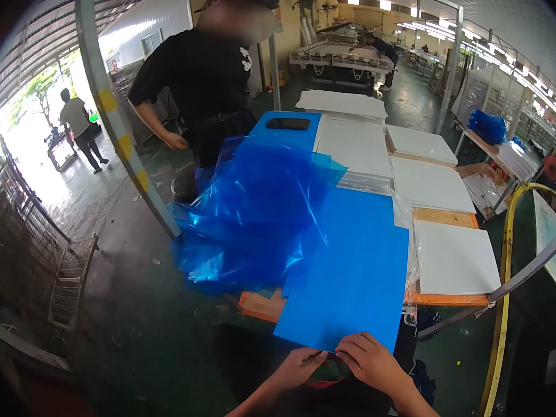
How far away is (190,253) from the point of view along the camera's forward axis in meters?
0.49

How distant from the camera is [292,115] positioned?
2.730ft

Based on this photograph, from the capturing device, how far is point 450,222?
1.839 ft

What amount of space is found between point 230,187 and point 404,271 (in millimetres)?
477

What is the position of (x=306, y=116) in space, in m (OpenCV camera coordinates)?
(0.112, -0.380, 0.815)

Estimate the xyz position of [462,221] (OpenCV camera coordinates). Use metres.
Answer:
(0.670, 0.043, 0.557)

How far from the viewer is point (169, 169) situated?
83.05 inches

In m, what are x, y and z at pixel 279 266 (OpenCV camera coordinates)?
(0.002, 0.127, 0.459)

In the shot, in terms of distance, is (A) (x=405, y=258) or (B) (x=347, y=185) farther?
(B) (x=347, y=185)

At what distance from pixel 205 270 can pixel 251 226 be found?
0.489 ft

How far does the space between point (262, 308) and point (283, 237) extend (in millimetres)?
726

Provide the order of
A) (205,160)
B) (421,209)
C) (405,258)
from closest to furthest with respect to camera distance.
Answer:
(405,258) < (421,209) < (205,160)

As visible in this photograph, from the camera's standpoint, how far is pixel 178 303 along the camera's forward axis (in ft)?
3.81

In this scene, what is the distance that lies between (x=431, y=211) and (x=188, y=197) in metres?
0.95

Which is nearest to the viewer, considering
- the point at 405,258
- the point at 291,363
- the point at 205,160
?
the point at 291,363

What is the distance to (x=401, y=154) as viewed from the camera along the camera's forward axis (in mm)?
813

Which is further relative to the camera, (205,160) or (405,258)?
(205,160)

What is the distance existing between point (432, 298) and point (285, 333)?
0.40 m

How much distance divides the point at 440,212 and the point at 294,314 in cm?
59.8

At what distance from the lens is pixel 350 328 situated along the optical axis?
0.36 m

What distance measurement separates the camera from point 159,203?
0.43 meters

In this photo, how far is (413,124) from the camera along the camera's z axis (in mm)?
2395

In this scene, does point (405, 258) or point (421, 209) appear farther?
point (421, 209)
